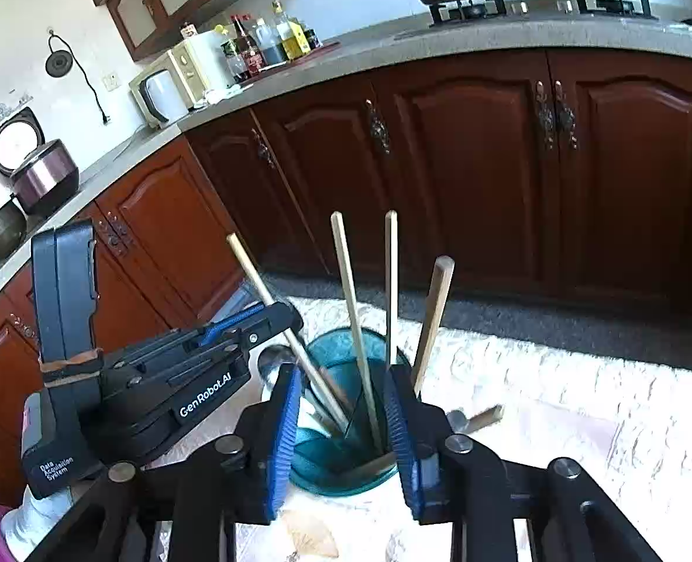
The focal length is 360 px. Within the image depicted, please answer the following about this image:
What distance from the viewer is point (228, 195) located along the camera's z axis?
1300mm

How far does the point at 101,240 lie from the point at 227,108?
1.915 feet

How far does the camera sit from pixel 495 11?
682 mm

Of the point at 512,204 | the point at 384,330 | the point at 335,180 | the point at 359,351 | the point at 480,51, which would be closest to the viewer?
the point at 359,351

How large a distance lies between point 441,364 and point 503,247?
655mm

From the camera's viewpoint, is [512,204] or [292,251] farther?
[292,251]

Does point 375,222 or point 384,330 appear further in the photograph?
point 375,222

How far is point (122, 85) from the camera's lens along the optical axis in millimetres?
1337

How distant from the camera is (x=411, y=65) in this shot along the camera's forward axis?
26.07 inches

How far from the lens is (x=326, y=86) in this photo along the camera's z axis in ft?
2.61

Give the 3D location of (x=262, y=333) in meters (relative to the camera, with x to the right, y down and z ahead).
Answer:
(-0.049, 0.031, 0.207)

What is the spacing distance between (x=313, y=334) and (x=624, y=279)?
0.82m

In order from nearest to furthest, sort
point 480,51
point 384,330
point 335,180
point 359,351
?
point 359,351, point 384,330, point 480,51, point 335,180

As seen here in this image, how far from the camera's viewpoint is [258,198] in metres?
1.23

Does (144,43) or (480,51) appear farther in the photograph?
(144,43)

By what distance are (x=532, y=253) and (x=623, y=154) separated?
0.37 meters

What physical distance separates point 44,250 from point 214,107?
1.09 meters

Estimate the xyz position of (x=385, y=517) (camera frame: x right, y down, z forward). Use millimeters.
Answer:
(38, 216, 277)

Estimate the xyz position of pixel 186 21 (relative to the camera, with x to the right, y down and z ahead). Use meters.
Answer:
(-0.674, -1.119, 1.136)

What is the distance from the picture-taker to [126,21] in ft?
3.81

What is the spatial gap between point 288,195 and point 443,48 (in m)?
0.70

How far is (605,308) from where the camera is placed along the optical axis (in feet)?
2.69

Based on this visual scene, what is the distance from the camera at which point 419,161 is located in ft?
2.73
